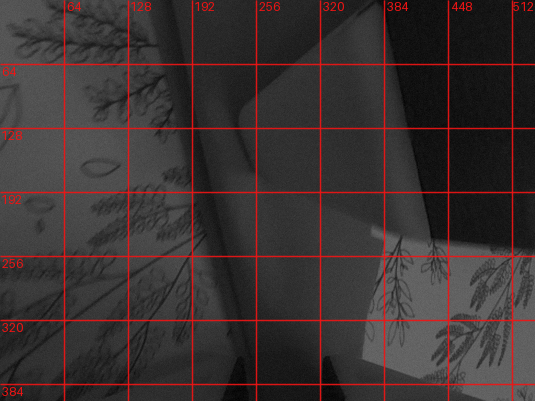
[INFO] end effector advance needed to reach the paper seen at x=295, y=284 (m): 0.017
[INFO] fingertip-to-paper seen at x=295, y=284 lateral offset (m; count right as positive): 0.003
